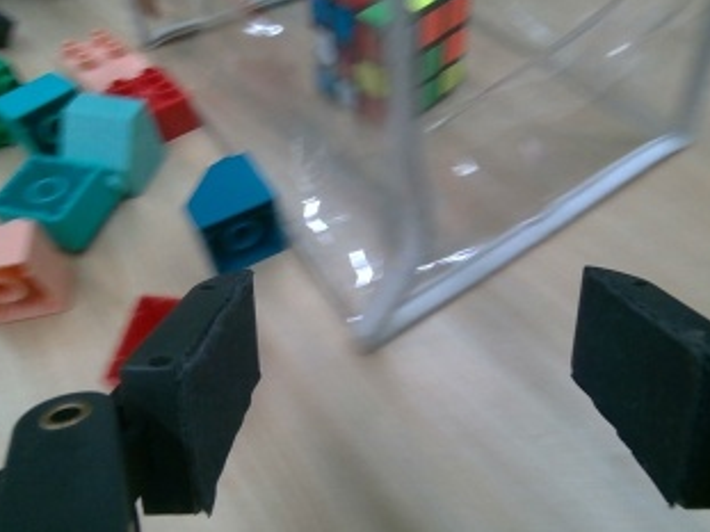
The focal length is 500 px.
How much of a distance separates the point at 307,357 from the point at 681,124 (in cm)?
21.5

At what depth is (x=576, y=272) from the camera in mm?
201

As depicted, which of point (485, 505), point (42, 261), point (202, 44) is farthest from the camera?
point (202, 44)

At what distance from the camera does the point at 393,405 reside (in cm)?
16.9

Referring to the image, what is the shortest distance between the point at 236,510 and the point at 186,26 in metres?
0.281

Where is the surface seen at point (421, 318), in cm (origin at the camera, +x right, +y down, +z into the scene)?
(2.5, 2.0, 18.9)

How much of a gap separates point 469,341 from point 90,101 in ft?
0.623

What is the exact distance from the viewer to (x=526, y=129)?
256 mm

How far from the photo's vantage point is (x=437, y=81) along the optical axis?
253 millimetres

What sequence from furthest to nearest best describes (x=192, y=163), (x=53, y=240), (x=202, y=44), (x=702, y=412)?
(x=202, y=44) > (x=192, y=163) > (x=53, y=240) > (x=702, y=412)

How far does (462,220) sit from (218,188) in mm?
104

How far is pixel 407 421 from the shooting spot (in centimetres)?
16.6

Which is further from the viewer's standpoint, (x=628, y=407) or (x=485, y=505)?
(x=485, y=505)

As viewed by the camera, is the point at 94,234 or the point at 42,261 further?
the point at 94,234

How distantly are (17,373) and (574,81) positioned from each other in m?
0.305

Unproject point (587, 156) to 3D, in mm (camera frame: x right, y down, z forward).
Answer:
(116, -55, 243)

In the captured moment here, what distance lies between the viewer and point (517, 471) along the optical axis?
15.5 cm

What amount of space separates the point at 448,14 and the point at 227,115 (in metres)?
0.122

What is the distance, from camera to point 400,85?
83 millimetres

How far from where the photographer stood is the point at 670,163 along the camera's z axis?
24.0cm

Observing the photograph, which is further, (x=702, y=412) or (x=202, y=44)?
(x=202, y=44)

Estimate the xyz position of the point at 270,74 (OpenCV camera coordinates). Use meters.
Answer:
(-0.048, -0.110, 0.288)

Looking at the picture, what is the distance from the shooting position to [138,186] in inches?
8.94
